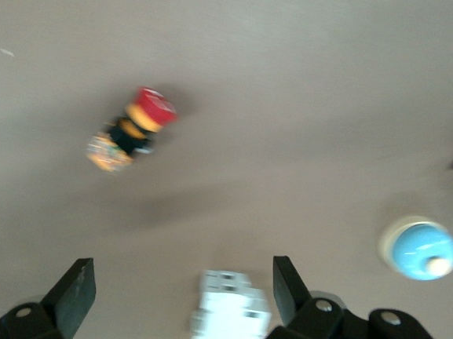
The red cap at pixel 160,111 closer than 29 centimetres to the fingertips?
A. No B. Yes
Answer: B
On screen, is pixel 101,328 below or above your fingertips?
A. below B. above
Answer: A
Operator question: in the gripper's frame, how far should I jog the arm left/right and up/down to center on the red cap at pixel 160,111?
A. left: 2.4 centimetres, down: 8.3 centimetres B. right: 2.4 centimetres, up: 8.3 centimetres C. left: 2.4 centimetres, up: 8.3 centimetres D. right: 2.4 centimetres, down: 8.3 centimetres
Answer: C
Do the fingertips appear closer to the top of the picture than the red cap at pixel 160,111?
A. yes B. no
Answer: B
